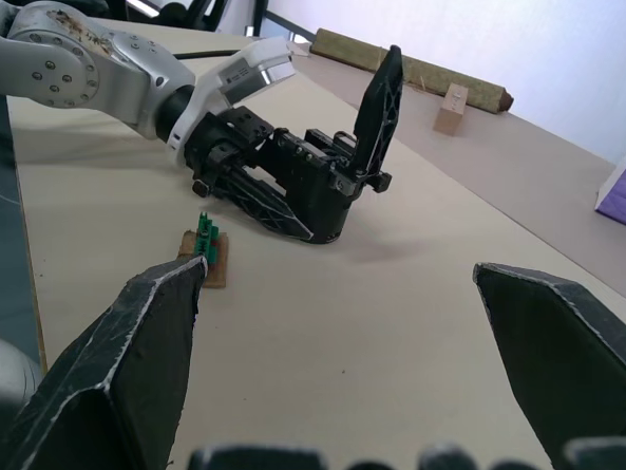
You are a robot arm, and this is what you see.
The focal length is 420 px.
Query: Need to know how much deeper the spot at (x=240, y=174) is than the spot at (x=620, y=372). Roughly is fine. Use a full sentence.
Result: Relative to the spot at (x=620, y=372), the spot at (x=240, y=174) is further back by 22 centimetres.
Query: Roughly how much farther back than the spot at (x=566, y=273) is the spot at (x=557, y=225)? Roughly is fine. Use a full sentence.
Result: From the camera, the spot at (x=557, y=225) is more distant than the spot at (x=566, y=273) by 7 centimetres.
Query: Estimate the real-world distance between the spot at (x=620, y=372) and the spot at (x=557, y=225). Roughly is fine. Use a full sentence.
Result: The distance of the spot at (x=620, y=372) from the spot at (x=557, y=225) is about 40 centimetres.
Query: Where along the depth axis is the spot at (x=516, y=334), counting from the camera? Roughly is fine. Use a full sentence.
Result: The photo places the spot at (x=516, y=334) at a depth of 9 centimetres.
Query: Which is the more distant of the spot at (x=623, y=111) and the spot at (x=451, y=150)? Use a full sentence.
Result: Of the pair the spot at (x=623, y=111) and the spot at (x=451, y=150), the one farther out is the spot at (x=623, y=111).
